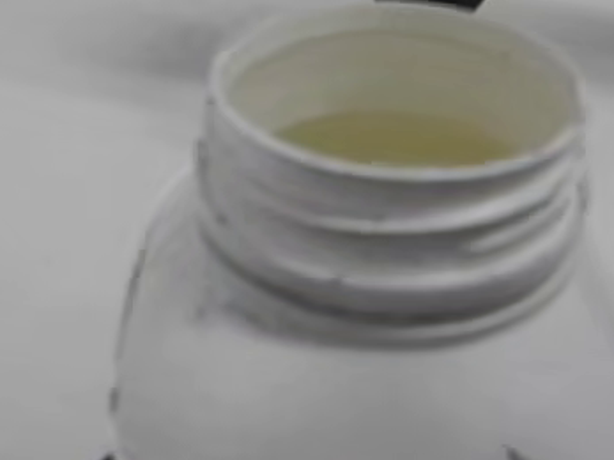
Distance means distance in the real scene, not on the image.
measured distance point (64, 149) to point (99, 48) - 3 inches
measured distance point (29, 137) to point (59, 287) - 3 inches
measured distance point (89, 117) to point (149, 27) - 3 inches
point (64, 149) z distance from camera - 11 inches
